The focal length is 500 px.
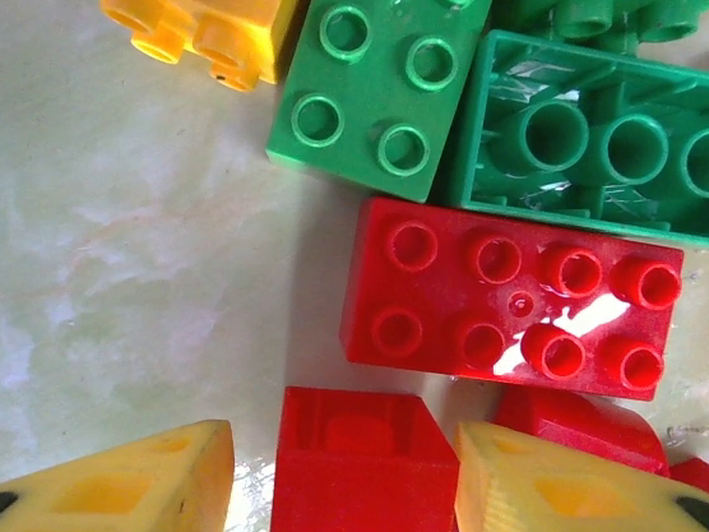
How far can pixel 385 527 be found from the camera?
0.278ft

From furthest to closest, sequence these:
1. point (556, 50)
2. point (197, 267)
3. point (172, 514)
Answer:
point (197, 267) > point (556, 50) > point (172, 514)

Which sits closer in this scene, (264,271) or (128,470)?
(128,470)

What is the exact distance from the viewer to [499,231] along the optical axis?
0.309 feet

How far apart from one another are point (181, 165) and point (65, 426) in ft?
0.210

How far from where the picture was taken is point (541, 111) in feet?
0.306

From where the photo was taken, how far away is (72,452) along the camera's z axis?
4.33 inches

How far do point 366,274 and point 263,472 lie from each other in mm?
56

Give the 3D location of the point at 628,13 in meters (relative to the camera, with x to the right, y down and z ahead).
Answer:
(0.049, -0.046, 0.091)

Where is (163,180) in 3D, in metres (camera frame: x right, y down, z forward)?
(-0.041, -0.019, 0.107)

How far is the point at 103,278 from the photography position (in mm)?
107

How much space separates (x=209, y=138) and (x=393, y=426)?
0.233 feet

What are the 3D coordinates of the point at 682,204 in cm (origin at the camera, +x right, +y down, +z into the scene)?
(6.7, -1.2, 10.3)

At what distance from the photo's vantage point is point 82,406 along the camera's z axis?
0.109 m

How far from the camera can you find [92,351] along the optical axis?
0.108m

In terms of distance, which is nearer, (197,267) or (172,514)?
(172,514)

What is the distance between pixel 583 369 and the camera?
100 millimetres

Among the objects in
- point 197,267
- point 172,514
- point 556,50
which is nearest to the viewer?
point 172,514

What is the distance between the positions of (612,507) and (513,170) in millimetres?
59

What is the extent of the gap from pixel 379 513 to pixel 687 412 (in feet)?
0.290

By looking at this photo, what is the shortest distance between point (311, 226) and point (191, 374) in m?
0.043

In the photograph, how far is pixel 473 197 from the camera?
100mm

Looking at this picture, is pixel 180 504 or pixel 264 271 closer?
pixel 180 504
